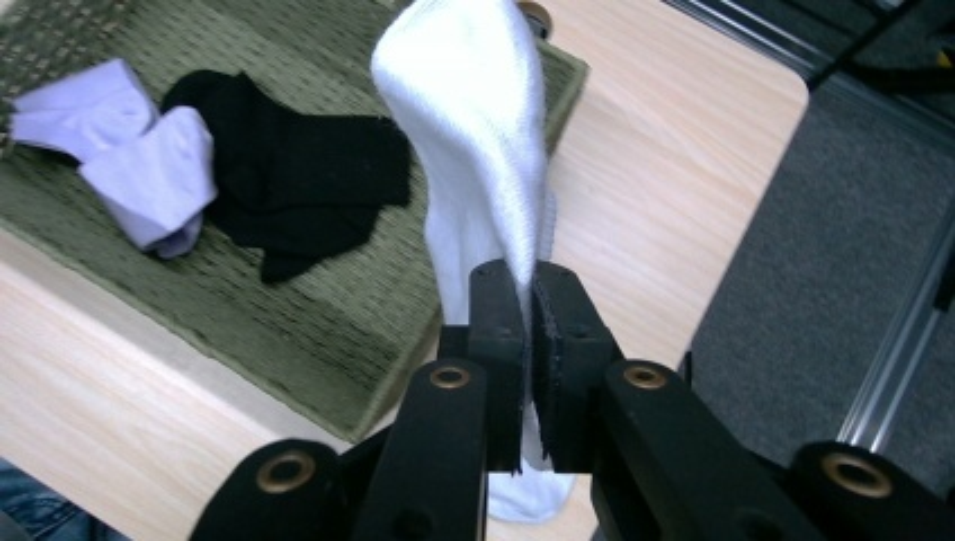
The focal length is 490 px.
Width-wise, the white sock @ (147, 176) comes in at 3.2in.
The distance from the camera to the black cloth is 15.2in.
